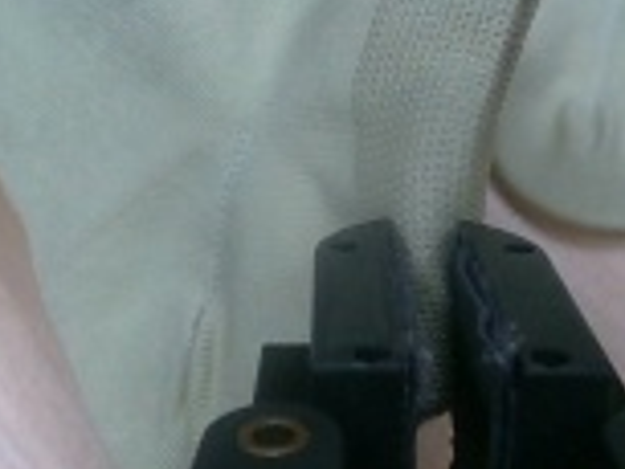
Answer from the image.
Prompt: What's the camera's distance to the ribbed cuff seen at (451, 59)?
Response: 10.6 centimetres

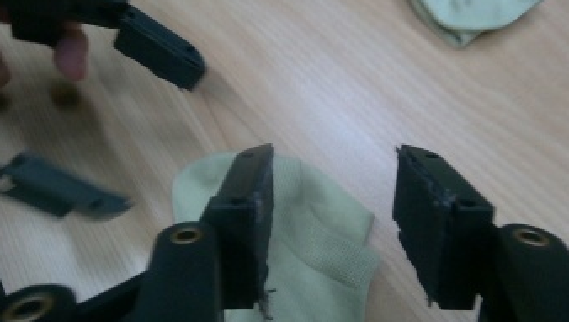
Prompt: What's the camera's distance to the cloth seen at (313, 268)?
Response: 16.2 centimetres

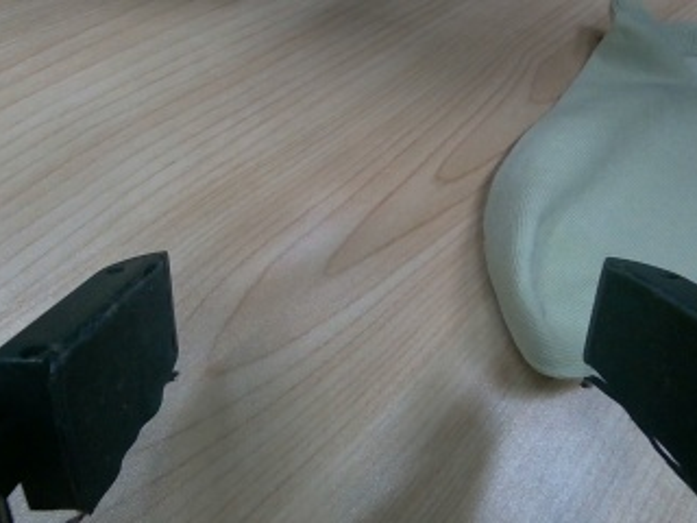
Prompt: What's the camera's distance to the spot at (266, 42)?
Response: 17.3 centimetres

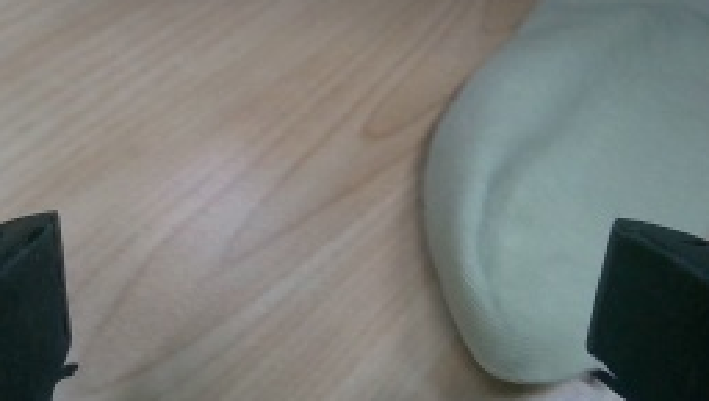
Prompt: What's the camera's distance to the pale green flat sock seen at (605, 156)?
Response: 16.8 centimetres

